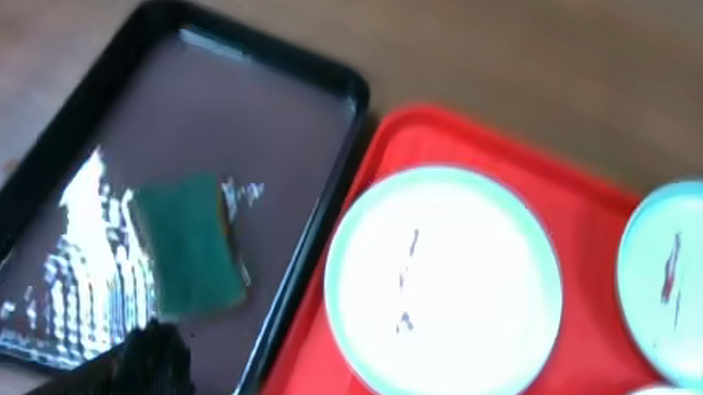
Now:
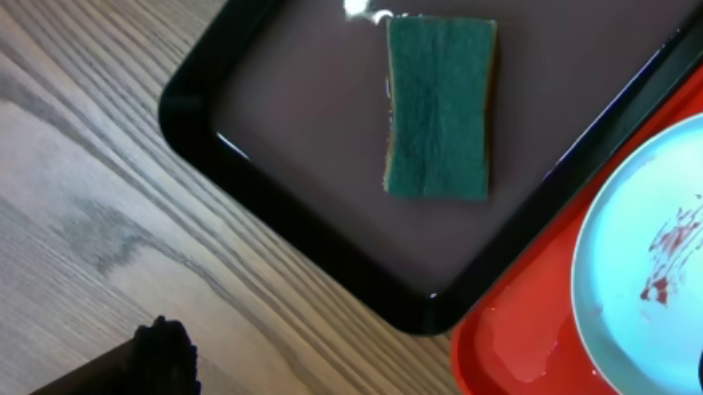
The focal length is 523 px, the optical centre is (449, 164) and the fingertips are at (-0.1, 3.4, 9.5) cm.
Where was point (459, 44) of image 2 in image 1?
[191, 192]
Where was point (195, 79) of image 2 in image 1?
out of view
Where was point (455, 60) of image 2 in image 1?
[190, 204]
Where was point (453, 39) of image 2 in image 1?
[185, 191]
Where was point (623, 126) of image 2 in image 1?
[327, 216]
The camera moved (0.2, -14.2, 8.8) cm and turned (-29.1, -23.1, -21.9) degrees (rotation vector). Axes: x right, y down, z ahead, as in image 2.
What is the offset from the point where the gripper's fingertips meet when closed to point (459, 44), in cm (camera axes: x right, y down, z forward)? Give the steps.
Same point in image 1: (191, 192)
Lens distortion: small
With the camera's turn undone = (191, 192) rotated by (29.1, 23.1, 21.9) degrees = (462, -142)
Shift in y = -142 - 44 = -186 px
Pixels from centre = -142 - 164 = -306 px
Depth = (focal length · move down - pixels from centre · move ahead) / shift = (523 · (-14.2) - (-306) · 8.8) / (-186) = (-7426.6 - (-2692.8)) / (-186) = -4733.8 / (-186) = 25.5 cm
Right of the camera = (x - centre x) · depth / focal length = (459 - 449) · 25.5 / 523 = 0.5 cm
Down from the camera = (y - centre y) · depth / focal length = (44 - 164) · 25.5 / 523 = -5.9 cm
Offset = (right, down, depth) - fingertips = (0.5, -5.9, 25.5) - (-0.1, 3.4, 9.5) = (0.6, -9.3, 16.0) cm
Between the fingers? no
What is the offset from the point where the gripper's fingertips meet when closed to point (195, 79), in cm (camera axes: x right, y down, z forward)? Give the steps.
Same point in image 1: out of view, so can't triangulate
Depth by eye ≈ 26.8 cm
Right of the camera = (x - centre x) · depth / focal length = (195 - 449) · 26.8 / 523 = -13.0 cm
Down from the camera = (y - centre y) · depth / focal length = (79 - 164) · 26.8 / 523 = -4.4 cm
Offset = (right, down, depth) - fingertips = (-13.0, -4.4, 26.8) - (-0.1, 3.4, 9.5) = (-12.9, -7.8, 17.3) cm
Between the fingers? no
